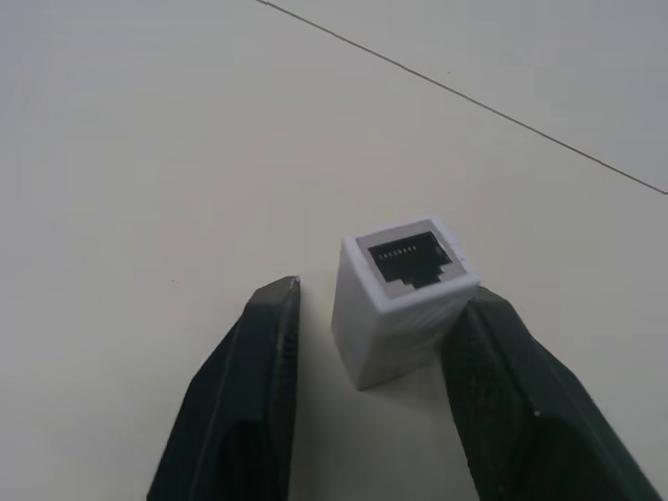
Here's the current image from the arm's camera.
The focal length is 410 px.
Estimate how far from the lens the white coupler @ [402, 297] is. Use cm. Return JSON.
Answer:
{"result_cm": 7}
What's farther from the viewpoint: point [438, 329] or point [447, 106]? Return JSON.
Answer:
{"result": "point [447, 106]"}
Depth reading at point [491, 303]? Use cm. Return JSON.
Answer:
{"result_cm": 8}
How far into the scene is point [291, 371], counting from the camera? Use cm. Return JSON.
Answer:
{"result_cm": 8}
What is the distance between the camera and point [238, 324]? Use cm. Return JSON.
Answer:
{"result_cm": 8}
Is point [530, 349] out past 3 centimeters from the camera? Return JSON.
Answer:
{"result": true}
the depth at point [327, 449]? Use cm. Return JSON.
Answer:
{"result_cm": 8}
